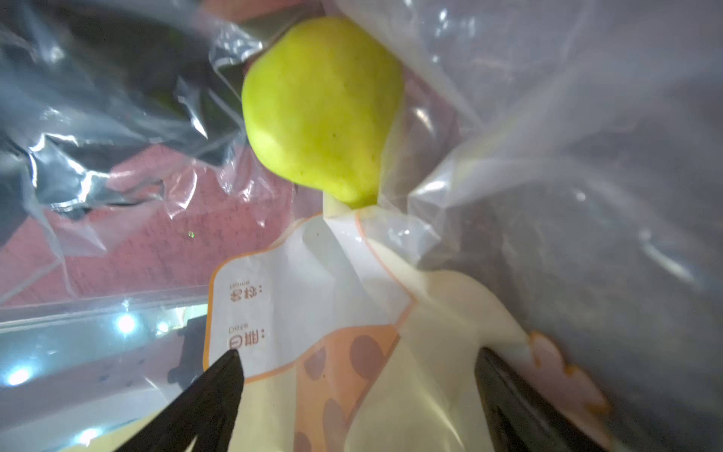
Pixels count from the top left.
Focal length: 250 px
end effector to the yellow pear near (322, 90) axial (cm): 4.9
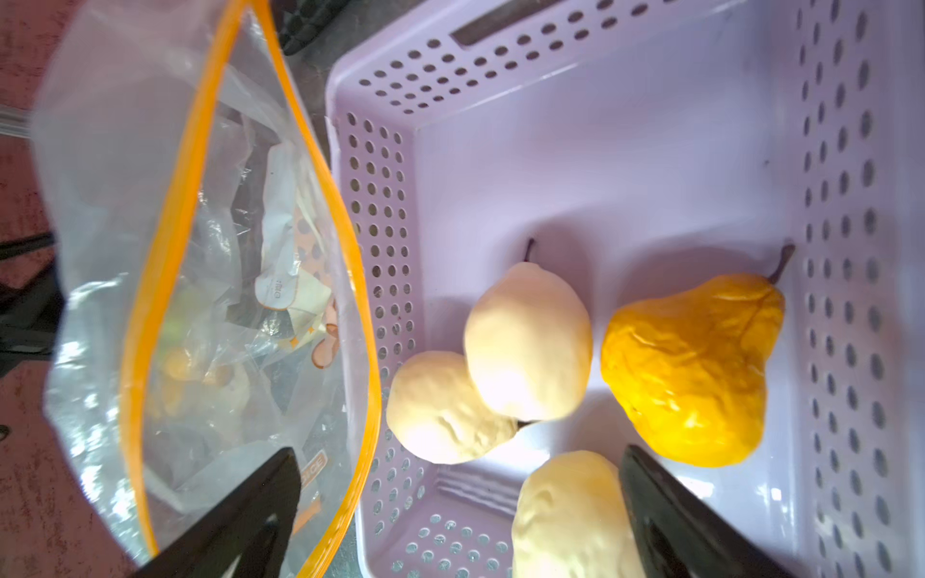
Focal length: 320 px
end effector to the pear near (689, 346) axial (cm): 6.1
